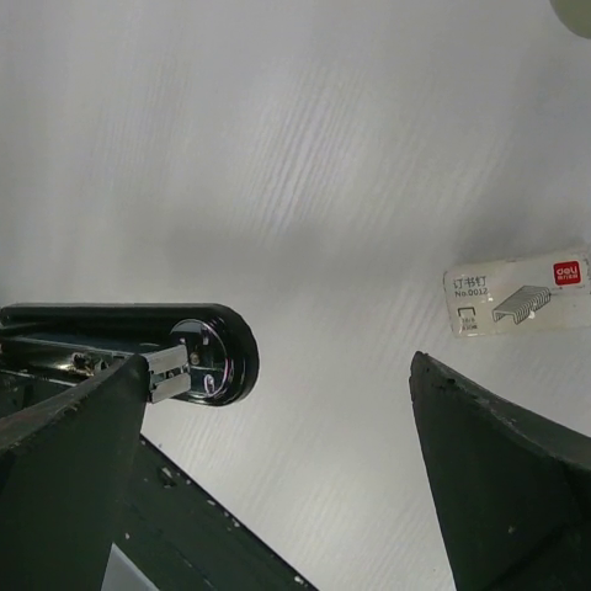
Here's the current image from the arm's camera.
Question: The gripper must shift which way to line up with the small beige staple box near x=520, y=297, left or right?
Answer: right

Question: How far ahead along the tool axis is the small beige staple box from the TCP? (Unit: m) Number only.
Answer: 0.042

